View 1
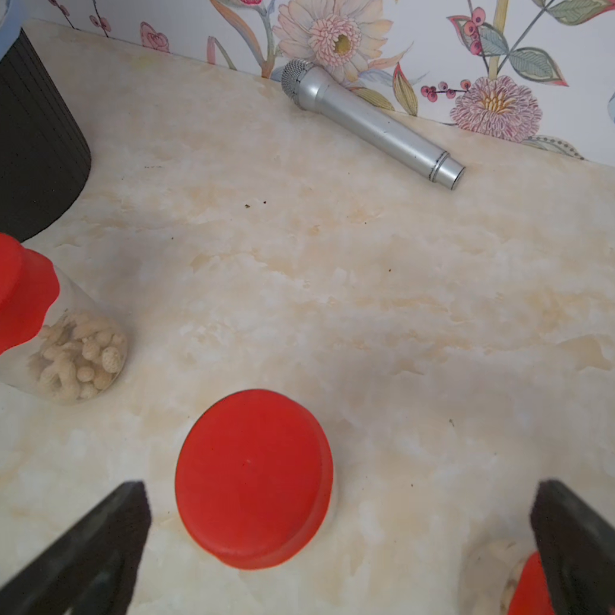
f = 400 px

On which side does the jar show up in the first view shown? left
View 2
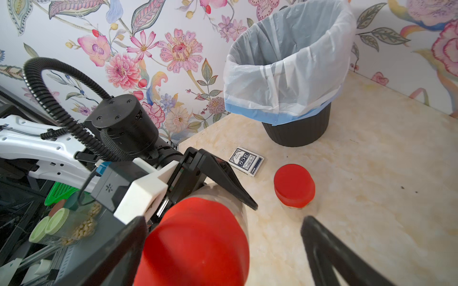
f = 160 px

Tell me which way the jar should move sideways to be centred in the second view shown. right
